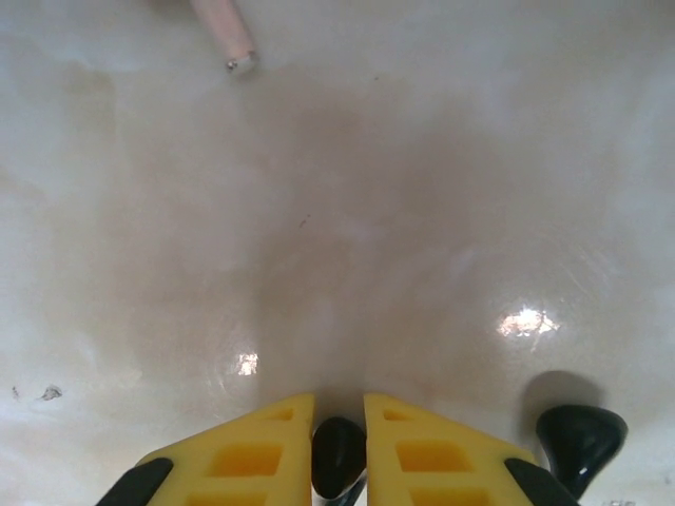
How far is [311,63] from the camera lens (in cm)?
7.4

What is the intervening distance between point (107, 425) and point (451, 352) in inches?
3.33

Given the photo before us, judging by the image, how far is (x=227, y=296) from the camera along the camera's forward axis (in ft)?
0.29

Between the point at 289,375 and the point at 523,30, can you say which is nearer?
the point at 523,30

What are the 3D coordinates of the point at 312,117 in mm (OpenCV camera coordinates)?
(-5, -26, 77)

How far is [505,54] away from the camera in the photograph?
0.07 meters

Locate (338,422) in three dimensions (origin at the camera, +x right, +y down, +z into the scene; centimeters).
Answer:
(0.0, 3.6, 9.1)

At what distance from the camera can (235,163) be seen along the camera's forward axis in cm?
8.1

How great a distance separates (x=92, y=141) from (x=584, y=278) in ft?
0.33

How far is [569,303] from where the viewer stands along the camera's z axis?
8.2cm

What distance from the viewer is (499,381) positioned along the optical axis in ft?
0.29

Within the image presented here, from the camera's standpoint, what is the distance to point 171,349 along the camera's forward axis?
0.09 metres

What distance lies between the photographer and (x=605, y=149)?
0.241 ft

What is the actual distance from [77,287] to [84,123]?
3.5 cm

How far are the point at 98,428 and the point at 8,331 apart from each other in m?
0.03

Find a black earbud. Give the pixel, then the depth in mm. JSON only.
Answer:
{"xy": [338, 459], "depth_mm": 88}

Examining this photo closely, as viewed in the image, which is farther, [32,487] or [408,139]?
[32,487]
